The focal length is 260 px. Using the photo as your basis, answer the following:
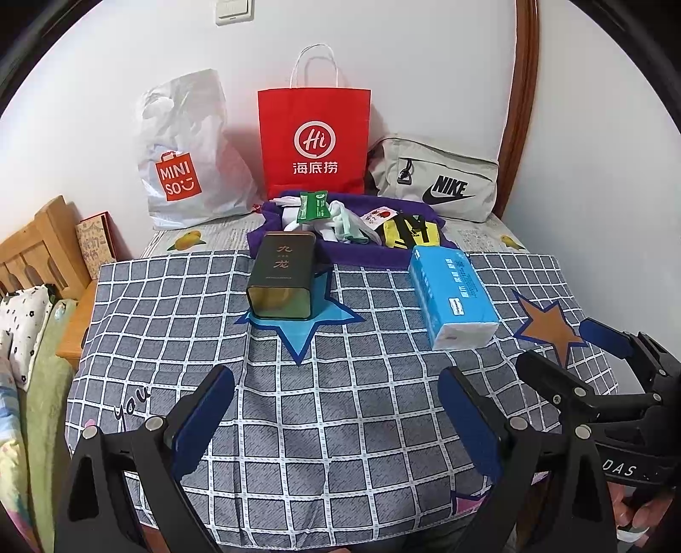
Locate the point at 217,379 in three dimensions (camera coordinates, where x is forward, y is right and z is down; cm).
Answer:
(9.5, -4.8, 3.4)

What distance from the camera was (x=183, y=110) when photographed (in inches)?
12.21

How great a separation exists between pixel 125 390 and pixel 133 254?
2.213ft

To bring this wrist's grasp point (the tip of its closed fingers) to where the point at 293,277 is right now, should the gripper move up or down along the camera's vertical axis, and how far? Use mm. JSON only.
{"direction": "up", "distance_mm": 56}

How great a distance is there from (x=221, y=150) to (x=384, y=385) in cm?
47.8

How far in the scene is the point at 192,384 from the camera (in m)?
0.259

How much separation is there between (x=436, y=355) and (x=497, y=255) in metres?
0.300

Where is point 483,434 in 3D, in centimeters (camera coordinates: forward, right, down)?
(6.7, 4.8, 4.6)

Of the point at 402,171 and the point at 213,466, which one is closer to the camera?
the point at 213,466

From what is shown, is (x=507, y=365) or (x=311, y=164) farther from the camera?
(x=311, y=164)

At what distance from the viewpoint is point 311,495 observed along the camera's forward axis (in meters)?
0.191

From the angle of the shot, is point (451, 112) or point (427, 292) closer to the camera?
point (427, 292)

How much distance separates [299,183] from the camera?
0.543m

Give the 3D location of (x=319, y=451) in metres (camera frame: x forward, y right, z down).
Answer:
(0.228, -0.017, 0.155)

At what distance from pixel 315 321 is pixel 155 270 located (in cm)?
30.2

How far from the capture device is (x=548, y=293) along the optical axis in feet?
1.349

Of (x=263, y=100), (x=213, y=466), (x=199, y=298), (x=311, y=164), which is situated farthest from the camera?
(x=311, y=164)

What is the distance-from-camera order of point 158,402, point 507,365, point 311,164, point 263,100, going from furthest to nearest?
1. point 311,164
2. point 263,100
3. point 507,365
4. point 158,402

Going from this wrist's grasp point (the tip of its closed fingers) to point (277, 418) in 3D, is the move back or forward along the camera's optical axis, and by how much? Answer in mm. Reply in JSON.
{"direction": "forward", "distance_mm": 117}

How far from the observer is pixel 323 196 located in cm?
47.8

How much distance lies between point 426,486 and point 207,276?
1.362 ft

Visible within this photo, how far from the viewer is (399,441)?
0.239 metres

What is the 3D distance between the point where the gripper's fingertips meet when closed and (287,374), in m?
0.172

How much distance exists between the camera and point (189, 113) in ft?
1.054

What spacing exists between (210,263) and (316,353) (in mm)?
240

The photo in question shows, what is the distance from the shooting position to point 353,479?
20.8 cm

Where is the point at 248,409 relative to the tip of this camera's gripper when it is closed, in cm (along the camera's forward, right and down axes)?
(11.0, -9.0, 8.2)
